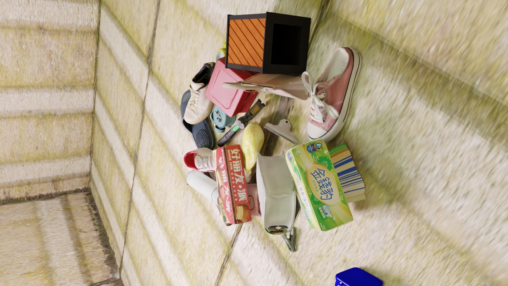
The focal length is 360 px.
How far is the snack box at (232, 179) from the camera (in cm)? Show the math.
Edge pixels: (226, 145), (237, 223)
Real size parallel to the image plane ≈ 24.6 cm
Size in the image = √((237 - 226)² + (223 - 145)²) = 79 px
Depth = focal length · real size / size in the image = 360 · 24.6 / 79 = 112.1 cm
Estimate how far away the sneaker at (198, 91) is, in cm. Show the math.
Edge pixels: (208, 62), (195, 124)
Real size parallel to the image plane ≈ 21.6 cm
Size in the image = √((208 - 195)² + (124 - 62)²) = 63 px
Depth = focal length · real size / size in the image = 360 · 21.6 / 63 = 123.4 cm
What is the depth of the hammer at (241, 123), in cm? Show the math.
Edge pixels: (262, 102), (218, 146)
Real size parallel to the image plane ≈ 19.7 cm
Size in the image = √((262 - 218)² + (146 - 102)²) = 62 px
Depth = focal length · real size / size in the image = 360 · 19.7 / 62 = 114.4 cm
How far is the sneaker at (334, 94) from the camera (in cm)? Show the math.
Edge pixels: (339, 47), (313, 139)
Real size parallel to the image plane ≈ 22.0 cm
Size in the image = √((339 - 313)² + (139 - 47)²) = 96 px
Depth = focal length · real size / size in the image = 360 · 22.0 / 96 = 82.5 cm
